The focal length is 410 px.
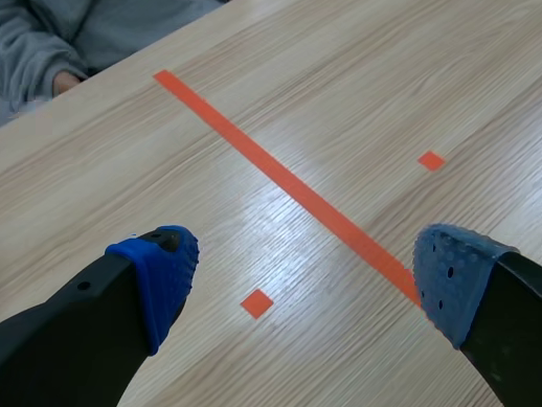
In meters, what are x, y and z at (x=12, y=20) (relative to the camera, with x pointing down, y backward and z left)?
(-0.283, -0.649, 0.401)

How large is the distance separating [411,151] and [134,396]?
0.331 m

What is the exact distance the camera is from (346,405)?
0.918ft

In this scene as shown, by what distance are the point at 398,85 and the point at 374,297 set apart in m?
0.261

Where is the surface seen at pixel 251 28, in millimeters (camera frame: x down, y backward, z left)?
(-236, -568, 26)

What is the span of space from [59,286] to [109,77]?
0.294 meters

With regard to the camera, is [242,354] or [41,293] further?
[41,293]

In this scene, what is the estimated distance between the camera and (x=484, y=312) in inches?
3.91

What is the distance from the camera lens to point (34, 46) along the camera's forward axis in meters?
0.643

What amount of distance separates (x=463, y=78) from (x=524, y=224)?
19.5 centimetres

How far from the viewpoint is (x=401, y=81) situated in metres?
0.473

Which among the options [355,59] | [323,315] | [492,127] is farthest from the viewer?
[355,59]

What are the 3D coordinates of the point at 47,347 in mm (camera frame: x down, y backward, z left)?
(26, -73, 41)

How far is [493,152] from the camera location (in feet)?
1.304

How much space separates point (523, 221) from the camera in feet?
1.147

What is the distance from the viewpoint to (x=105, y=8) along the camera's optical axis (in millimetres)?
684

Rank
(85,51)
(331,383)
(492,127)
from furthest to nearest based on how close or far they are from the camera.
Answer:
(85,51)
(492,127)
(331,383)

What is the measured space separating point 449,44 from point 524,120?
14.4 cm

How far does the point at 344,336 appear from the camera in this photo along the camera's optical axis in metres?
0.309

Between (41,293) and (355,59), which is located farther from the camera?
(355,59)

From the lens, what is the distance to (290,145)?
43.3cm

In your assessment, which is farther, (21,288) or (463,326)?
(21,288)

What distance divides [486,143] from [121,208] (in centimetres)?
36.5
